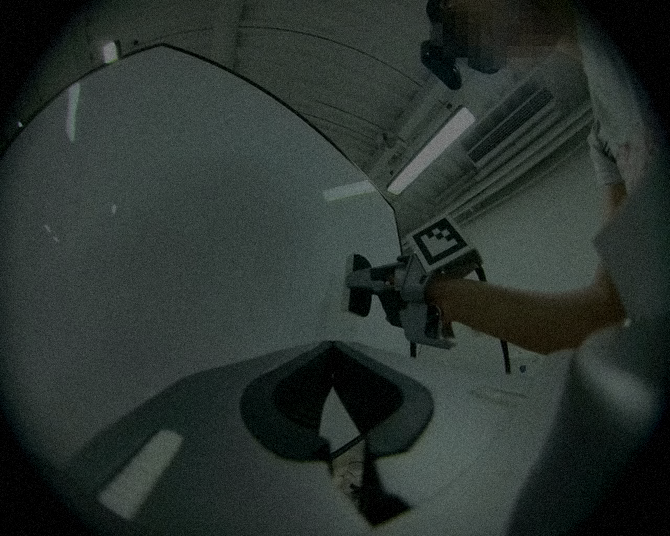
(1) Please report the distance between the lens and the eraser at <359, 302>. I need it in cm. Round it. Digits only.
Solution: 26
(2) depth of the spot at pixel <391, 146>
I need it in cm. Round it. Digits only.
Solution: 105
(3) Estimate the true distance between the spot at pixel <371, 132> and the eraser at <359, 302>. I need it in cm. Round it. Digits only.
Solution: 174
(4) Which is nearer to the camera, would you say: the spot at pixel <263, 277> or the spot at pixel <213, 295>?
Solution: spot at pixel <213, 295>
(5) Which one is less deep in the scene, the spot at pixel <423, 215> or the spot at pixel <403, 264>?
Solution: spot at pixel <403, 264>
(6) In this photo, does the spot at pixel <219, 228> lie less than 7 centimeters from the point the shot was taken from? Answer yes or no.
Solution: No.
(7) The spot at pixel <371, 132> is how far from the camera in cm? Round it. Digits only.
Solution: 126
